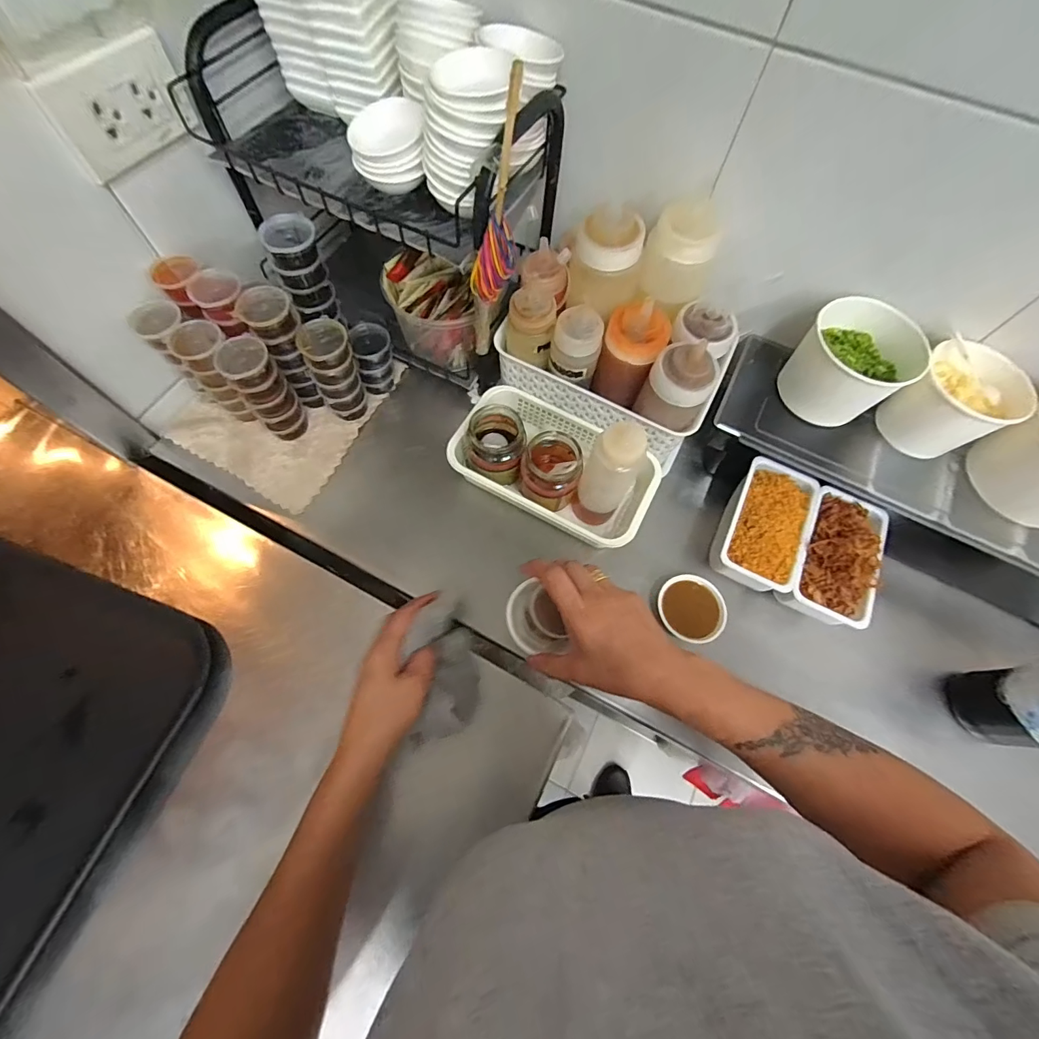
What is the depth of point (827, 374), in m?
0.426
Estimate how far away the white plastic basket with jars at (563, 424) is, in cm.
47.7
